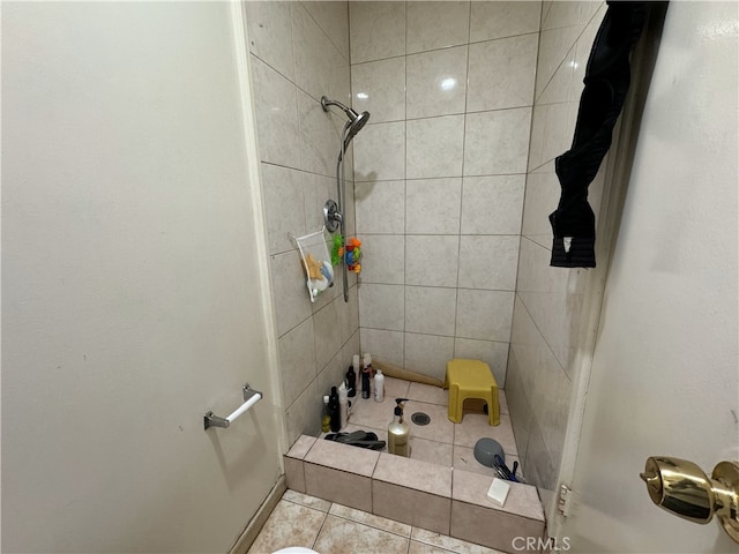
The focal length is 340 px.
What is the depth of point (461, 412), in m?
1.426
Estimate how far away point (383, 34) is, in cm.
139.1
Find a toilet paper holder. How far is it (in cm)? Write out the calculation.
Position in the image: (237, 412)
Edges: (206, 428), (259, 391)
Size in the image = sqrt((259 - 206)^2 + (428 - 391)^2) = 65 px
True size ≈ 17.2 cm
Distance = focal length * true size / size in the image = 340 * 17.2 / 65 = 90.0 cm
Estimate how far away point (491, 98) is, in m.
1.329
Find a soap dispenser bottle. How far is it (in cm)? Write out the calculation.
Position in the image: (398, 431)
Edges: (398, 398), (398, 455)
Size in the image = 455 - 398 = 57 px
True size ≈ 20.0 cm
Distance = focal length * true size / size in the image = 340 * 20.0 / 57 = 119.3 cm
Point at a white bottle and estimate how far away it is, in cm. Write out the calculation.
Position in the image: (343, 404)
Edges: (342, 382), (343, 427)
Size in the image = sqrt((343 - 342)^2 + (427 - 382)^2) = 45 px
True size ≈ 18.6 cm
Distance = focal length * true size / size in the image = 340 * 18.6 / 45 = 140.5 cm
